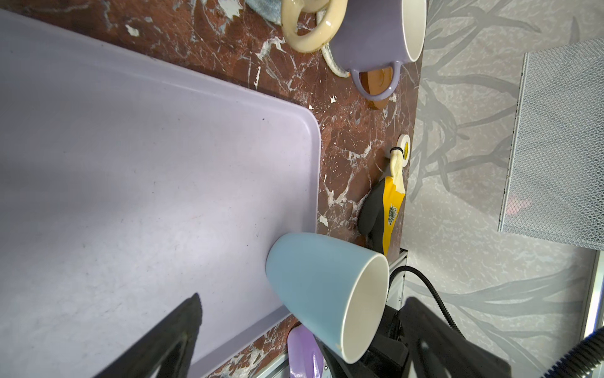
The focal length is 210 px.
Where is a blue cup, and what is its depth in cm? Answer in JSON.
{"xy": [313, 281], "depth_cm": 17.6}
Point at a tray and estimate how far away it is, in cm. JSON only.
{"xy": [130, 163], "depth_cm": 13.2}
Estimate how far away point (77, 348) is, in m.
0.123
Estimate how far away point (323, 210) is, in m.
0.302
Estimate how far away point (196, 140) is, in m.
0.160
